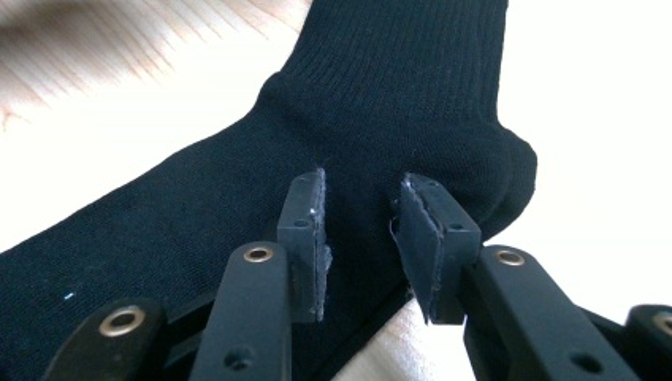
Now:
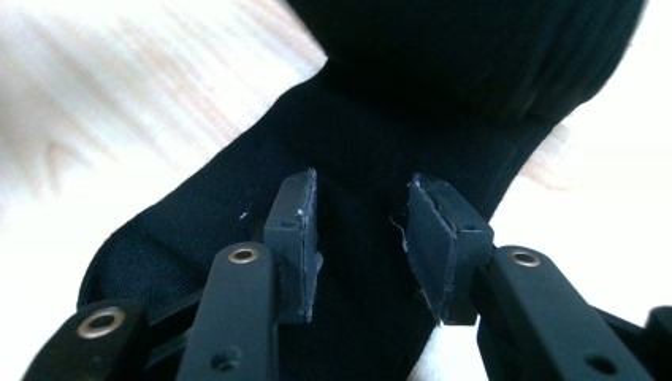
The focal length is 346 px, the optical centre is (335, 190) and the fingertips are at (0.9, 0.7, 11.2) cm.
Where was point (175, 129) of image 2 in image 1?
[114, 83]
